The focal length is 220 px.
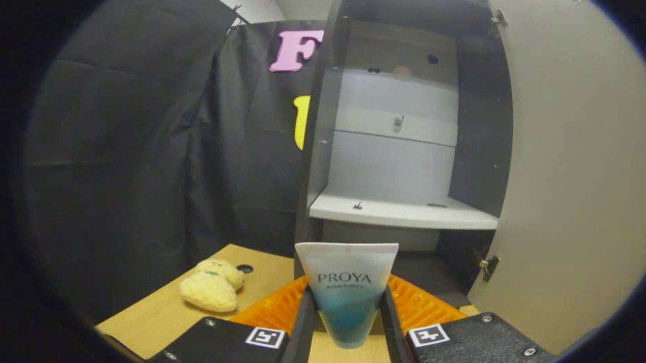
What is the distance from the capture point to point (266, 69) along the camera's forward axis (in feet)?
2.938

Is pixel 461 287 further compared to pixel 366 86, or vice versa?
pixel 366 86

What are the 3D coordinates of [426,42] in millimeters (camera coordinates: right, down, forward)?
(315, -518, 526)

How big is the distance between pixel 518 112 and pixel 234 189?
3.054ft

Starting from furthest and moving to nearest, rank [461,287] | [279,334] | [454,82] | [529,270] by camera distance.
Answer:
[454,82] > [461,287] > [529,270] > [279,334]

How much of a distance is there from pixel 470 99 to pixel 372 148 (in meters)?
0.316

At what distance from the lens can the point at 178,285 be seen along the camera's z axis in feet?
1.254

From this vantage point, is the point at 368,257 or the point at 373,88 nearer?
the point at 368,257

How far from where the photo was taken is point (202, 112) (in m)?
0.861

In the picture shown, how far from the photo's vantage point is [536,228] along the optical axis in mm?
182

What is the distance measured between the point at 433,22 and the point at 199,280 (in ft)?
3.335

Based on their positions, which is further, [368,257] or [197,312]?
[197,312]

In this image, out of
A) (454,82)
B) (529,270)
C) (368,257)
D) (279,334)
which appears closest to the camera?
(279,334)

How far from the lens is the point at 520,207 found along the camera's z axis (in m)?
0.229

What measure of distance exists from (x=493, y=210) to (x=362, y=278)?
14.14 inches

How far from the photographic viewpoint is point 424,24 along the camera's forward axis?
0.482m

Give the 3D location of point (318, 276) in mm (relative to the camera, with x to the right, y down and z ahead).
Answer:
(-4, 58, 110)

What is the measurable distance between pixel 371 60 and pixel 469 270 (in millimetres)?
669

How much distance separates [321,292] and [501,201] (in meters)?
0.362

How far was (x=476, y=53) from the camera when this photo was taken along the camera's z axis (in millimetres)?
382

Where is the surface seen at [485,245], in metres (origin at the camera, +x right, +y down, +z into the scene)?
(0.279, 0.132, 0.300)

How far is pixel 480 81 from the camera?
0.387 meters

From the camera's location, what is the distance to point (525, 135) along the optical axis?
23.2 cm
